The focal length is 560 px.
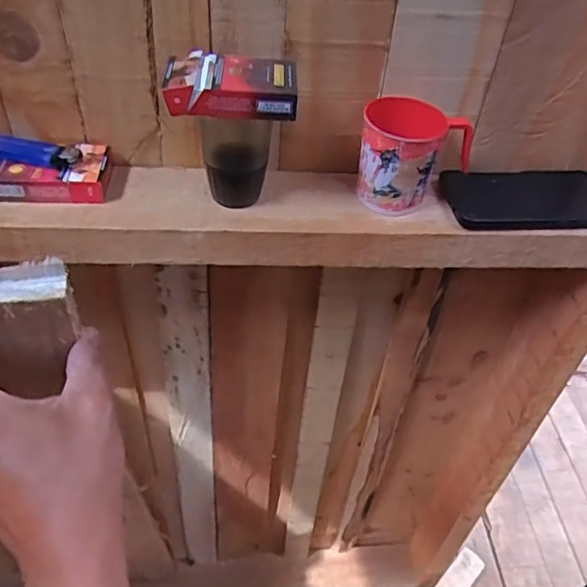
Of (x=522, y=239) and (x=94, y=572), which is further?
(x=522, y=239)

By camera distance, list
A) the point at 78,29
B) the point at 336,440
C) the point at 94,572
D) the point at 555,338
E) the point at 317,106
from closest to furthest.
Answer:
the point at 94,572 → the point at 78,29 → the point at 317,106 → the point at 555,338 → the point at 336,440

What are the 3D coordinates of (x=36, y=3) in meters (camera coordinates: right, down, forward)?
(-0.195, -0.220, 0.425)

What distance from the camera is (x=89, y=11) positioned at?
431 millimetres

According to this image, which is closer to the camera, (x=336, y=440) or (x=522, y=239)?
(x=522, y=239)

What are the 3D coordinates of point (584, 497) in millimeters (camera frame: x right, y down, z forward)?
(714, 500, 1380)

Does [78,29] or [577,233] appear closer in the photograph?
[78,29]

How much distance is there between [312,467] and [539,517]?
72.9cm

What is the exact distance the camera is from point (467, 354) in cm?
77.7

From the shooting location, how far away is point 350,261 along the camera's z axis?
0.51 meters

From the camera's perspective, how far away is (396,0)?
434 mm

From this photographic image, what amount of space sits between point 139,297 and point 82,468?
1.252 feet

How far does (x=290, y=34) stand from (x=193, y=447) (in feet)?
2.06

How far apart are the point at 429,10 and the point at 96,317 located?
49.6 cm

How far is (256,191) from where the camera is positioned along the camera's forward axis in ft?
1.62

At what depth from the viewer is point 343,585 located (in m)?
1.20

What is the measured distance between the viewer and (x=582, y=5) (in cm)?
44.4

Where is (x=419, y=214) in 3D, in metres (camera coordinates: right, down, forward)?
(0.116, -0.073, 0.510)

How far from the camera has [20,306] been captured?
0.949 ft

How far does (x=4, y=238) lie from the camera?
1.538 ft

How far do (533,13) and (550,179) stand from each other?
0.16m

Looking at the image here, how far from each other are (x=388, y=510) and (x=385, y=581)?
20.1 cm

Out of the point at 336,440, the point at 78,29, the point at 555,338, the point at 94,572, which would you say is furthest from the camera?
the point at 336,440
